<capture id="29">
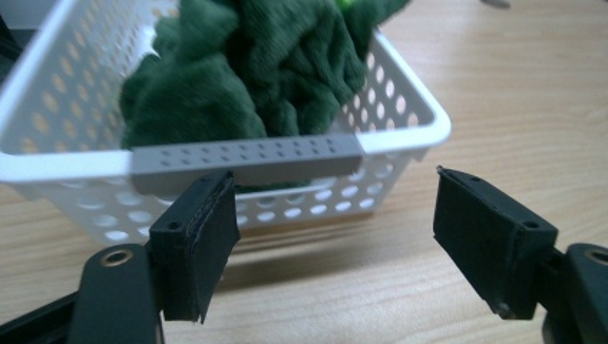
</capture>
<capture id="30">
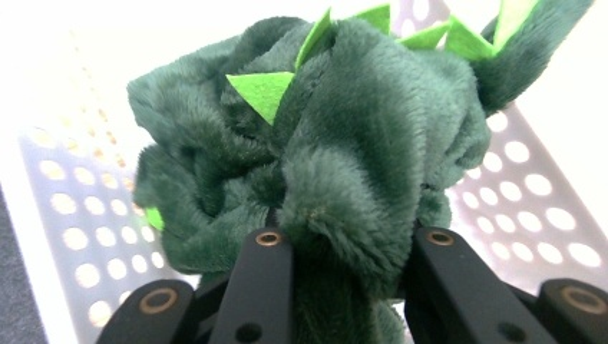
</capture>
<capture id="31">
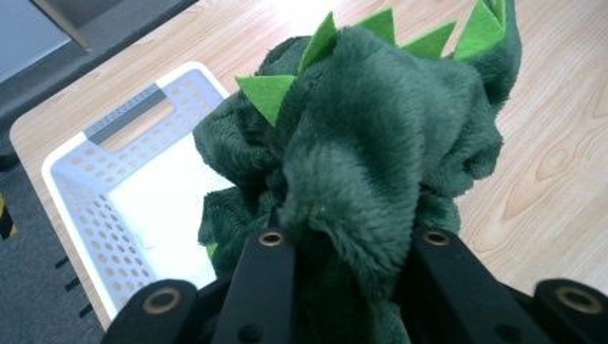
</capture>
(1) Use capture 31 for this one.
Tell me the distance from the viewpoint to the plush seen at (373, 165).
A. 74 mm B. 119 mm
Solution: A
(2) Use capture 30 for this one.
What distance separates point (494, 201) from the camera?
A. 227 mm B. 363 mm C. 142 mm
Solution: C
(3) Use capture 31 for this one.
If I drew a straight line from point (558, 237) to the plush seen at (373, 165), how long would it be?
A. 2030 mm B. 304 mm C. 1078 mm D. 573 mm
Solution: B
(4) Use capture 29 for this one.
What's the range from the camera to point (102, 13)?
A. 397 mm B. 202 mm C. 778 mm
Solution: B
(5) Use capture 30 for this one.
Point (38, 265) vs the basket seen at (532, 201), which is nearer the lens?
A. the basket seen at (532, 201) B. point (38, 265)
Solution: B
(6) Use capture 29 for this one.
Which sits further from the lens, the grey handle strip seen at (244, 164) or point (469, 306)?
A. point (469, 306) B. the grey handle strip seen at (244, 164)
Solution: A
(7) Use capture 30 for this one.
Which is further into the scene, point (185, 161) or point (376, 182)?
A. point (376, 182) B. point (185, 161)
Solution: B
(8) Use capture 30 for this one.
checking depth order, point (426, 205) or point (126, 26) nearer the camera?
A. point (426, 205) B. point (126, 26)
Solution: A
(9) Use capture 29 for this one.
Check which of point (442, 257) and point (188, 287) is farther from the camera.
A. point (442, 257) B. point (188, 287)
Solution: A
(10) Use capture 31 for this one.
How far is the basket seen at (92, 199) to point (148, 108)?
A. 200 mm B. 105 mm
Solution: B
